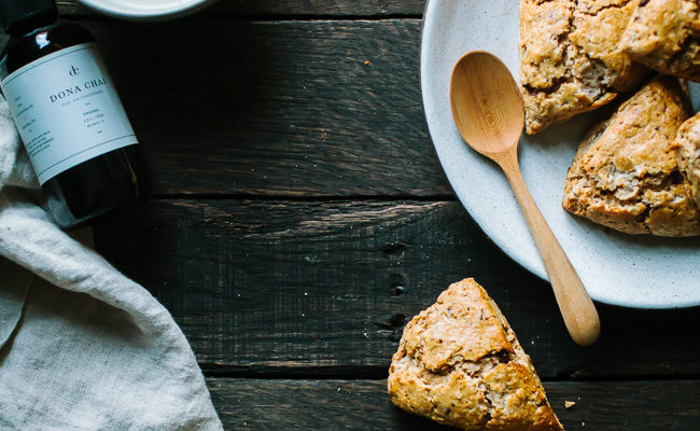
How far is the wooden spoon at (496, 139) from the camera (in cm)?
62.7
